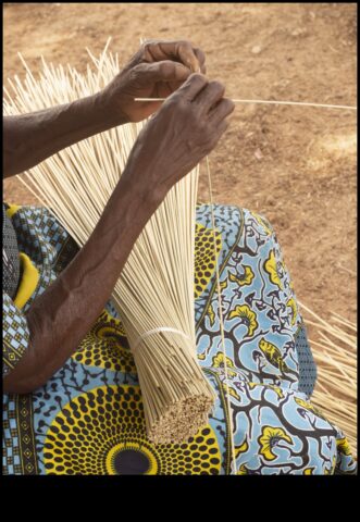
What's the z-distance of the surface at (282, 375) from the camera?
1.60 meters
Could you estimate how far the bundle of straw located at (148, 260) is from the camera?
1.57 meters
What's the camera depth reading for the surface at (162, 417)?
1.40 meters
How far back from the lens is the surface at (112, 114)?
1.57 meters
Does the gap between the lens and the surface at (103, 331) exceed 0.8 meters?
yes
